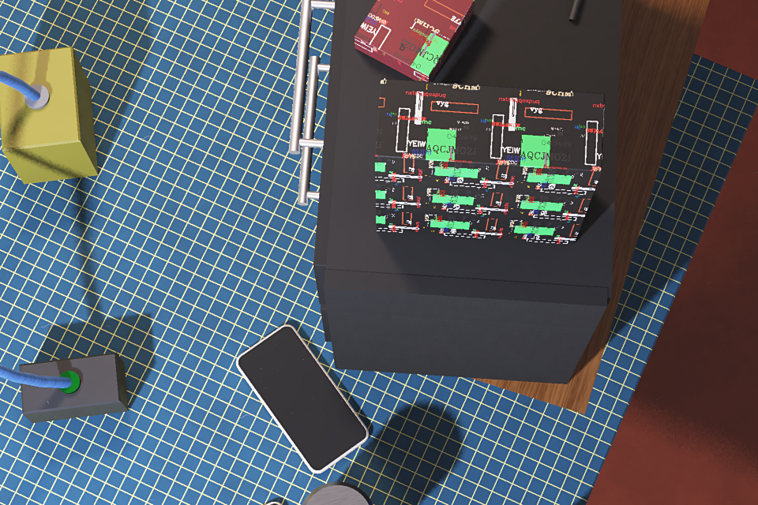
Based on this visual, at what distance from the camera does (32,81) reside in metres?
1.76

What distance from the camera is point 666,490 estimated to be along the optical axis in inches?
102.69

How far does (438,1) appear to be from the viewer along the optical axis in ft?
4.93

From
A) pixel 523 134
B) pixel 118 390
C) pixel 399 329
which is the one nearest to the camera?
pixel 523 134

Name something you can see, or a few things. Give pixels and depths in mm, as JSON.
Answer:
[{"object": "box", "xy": [486, 160], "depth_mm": 1283}]

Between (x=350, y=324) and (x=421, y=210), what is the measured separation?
8.50 inches

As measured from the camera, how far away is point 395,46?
4.894ft

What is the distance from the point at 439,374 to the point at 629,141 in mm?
328

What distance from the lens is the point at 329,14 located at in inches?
74.62

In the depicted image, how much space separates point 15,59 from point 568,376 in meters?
0.65

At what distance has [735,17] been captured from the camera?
281.2 cm

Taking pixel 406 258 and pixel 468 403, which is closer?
pixel 406 258

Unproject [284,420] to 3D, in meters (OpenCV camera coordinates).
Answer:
(-0.096, 0.172, 1.768)

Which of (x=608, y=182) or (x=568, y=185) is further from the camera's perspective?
(x=608, y=182)

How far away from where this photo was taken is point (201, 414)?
70.01 inches

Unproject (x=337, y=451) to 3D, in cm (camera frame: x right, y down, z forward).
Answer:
(-4.2, 20.2, 175.9)

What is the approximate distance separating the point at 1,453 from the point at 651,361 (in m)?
1.20

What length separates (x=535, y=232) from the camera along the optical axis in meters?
1.45
